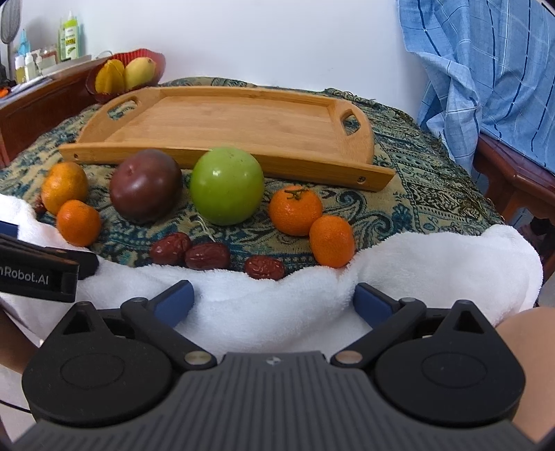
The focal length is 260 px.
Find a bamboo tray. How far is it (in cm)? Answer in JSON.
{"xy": [295, 133], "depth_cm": 30.5}
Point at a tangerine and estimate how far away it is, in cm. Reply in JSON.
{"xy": [293, 209], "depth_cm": 18.4}
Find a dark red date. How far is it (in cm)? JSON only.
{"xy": [168, 251], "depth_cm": 16.5}
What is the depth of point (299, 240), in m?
0.196
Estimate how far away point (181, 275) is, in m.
0.159
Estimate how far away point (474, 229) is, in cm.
22.2
